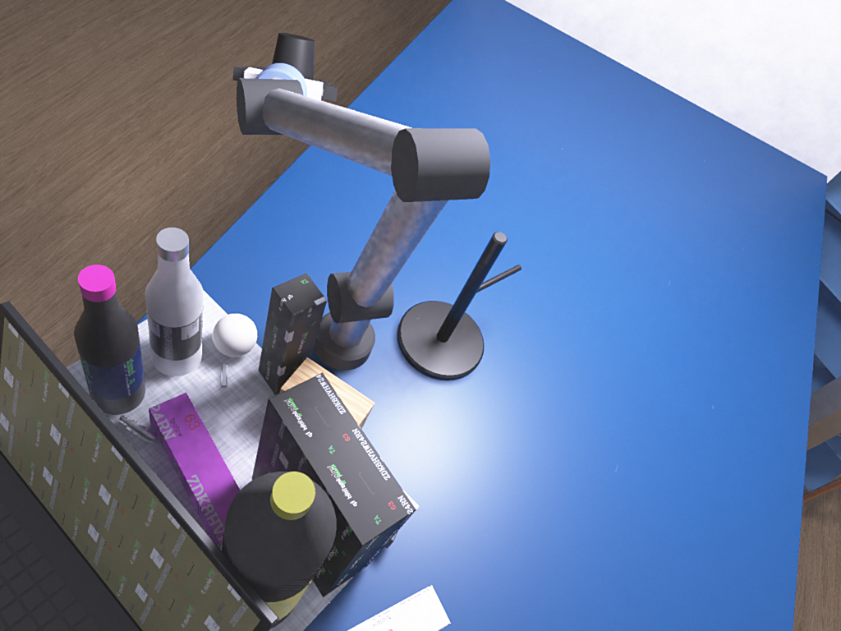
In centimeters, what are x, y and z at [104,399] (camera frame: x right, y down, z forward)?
(-35.3, 9.4, 74.4)

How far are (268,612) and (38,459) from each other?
0.31 meters

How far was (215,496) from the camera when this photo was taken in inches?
28.31

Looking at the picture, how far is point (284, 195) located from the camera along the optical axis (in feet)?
3.39

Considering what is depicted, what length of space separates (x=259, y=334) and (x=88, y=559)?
0.33 meters

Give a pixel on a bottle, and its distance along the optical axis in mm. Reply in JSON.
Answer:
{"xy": [174, 307], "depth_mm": 706}

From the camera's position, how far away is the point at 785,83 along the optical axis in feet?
4.66

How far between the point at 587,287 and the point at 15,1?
2.32 m

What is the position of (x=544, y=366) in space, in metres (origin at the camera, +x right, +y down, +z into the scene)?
(0.186, 0.075, 0.993)

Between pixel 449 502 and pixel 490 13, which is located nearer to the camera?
pixel 449 502

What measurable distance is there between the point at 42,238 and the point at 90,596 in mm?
1465

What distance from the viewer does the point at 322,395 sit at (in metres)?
0.63

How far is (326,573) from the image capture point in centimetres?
68.0

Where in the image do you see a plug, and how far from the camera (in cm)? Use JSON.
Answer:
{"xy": [138, 429], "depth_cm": 76.2}

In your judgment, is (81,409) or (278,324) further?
(278,324)

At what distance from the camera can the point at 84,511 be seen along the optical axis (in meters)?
0.63

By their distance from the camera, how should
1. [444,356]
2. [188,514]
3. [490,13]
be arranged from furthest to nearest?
[490,13]
[444,356]
[188,514]

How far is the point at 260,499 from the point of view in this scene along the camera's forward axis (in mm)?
497

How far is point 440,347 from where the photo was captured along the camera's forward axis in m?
0.94
